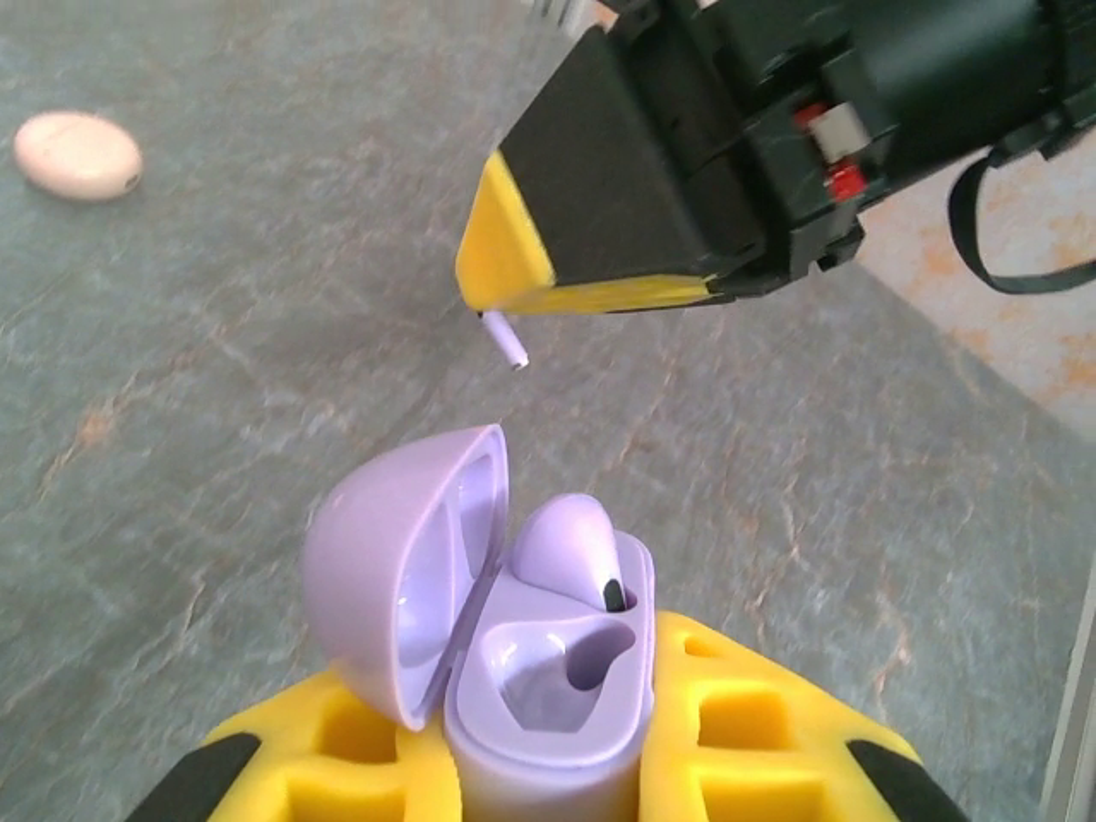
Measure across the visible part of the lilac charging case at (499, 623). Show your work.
Real span ~ 3.6 cm
Endpoints: (310, 623), (653, 623)
Span in the image = 653 - 310 = 343 px
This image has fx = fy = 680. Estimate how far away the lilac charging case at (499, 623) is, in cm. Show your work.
Distance from the camera = focal length * real span / span in the image = 680 * 3.6 / 343 = 7.1 cm
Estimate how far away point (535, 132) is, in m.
0.154
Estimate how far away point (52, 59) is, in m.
0.370
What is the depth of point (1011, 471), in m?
0.454
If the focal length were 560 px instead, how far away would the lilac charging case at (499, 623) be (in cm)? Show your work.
Distance from the camera = focal length * real span / span in the image = 560 * 3.6 / 343 = 5.9 cm
